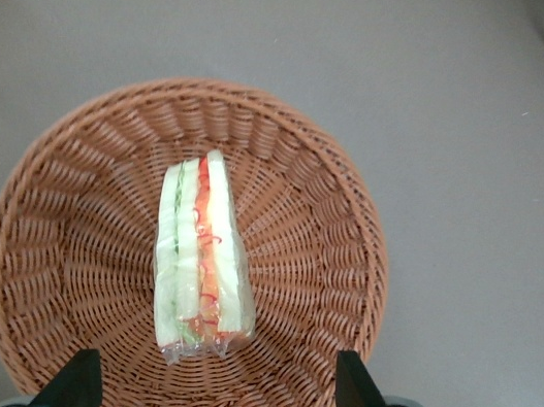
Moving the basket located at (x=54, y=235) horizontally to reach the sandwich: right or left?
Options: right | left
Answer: right
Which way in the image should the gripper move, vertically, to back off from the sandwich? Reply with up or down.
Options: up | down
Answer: down
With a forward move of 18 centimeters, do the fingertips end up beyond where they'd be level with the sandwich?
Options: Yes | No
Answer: Yes
